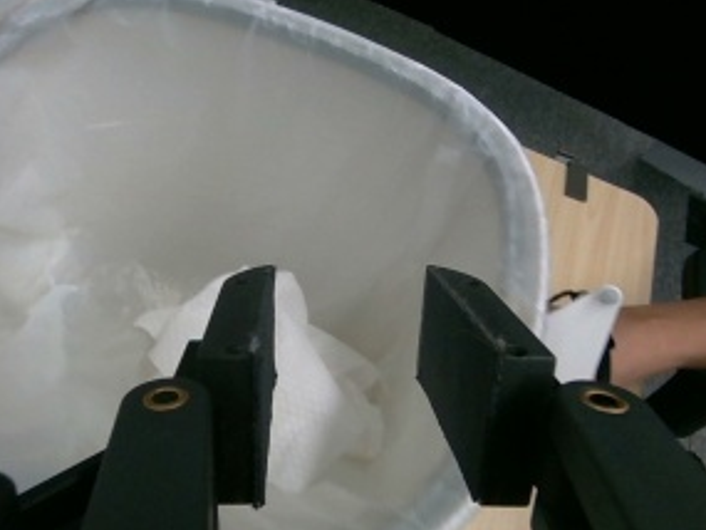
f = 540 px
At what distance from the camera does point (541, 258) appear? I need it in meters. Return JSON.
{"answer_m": 0.168}
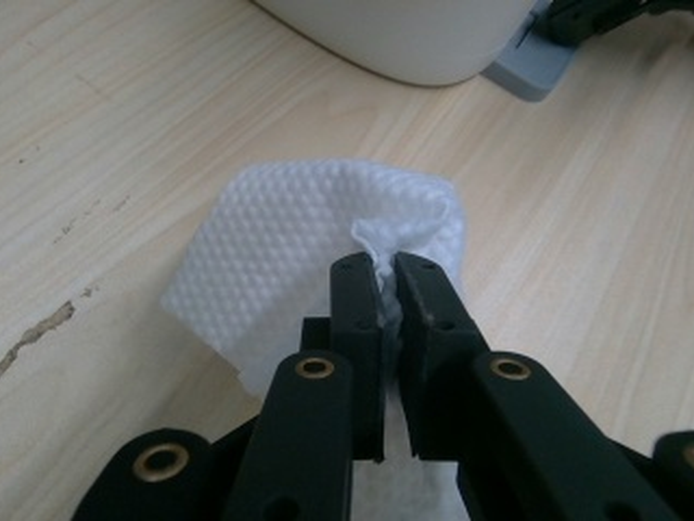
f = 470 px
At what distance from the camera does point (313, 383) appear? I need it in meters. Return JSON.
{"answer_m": 0.068}
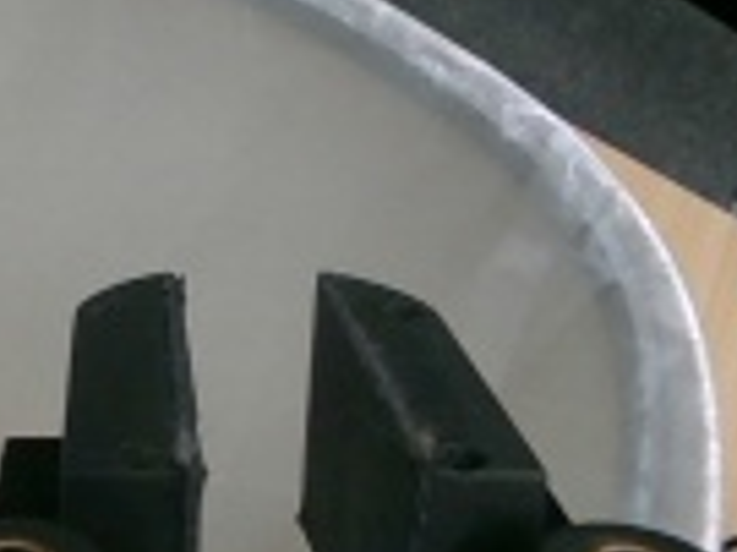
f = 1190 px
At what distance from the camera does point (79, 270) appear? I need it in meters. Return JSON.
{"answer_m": 0.251}
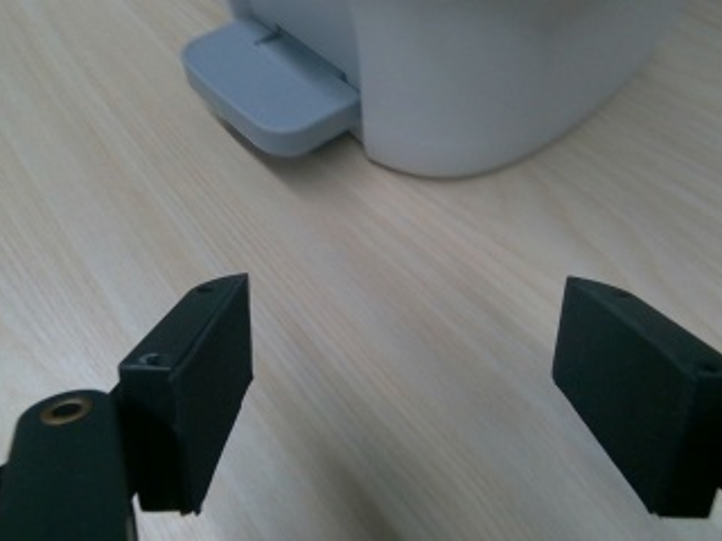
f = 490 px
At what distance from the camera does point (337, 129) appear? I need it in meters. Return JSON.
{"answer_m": 0.169}
